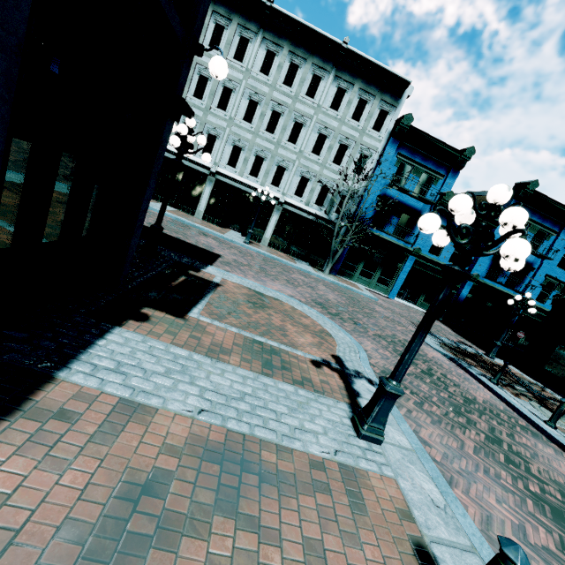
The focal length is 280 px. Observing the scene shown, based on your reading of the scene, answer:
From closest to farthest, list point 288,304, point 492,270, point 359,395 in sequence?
point 359,395 < point 288,304 < point 492,270

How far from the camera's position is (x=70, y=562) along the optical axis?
5.60 feet

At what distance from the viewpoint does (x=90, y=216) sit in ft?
14.0

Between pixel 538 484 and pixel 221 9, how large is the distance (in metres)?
24.7

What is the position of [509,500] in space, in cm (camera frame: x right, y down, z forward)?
(339, 325, 421)

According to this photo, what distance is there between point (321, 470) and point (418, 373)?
597 cm

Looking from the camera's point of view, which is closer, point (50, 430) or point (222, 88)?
point (50, 430)

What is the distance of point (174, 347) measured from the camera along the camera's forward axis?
418cm

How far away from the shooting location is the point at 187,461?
8.58ft

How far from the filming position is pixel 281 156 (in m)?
19.2

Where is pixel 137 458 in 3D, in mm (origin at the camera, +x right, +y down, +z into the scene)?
(-1258, 1526, 2447)

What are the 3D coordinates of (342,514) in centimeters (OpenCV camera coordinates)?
(59, 225, 274)

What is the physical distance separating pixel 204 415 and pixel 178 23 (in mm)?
5149

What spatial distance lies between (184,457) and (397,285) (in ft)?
69.4

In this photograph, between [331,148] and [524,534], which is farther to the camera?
[331,148]

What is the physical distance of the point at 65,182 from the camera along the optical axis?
3.49 metres

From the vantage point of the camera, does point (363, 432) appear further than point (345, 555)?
Yes

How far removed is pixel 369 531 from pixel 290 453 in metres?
1.00

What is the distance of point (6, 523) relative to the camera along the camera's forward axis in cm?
175

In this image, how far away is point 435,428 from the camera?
5.38 metres

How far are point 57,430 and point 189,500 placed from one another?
4.16 ft

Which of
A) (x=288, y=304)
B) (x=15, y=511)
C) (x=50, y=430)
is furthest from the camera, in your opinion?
(x=288, y=304)

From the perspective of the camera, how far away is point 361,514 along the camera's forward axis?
2.84 metres
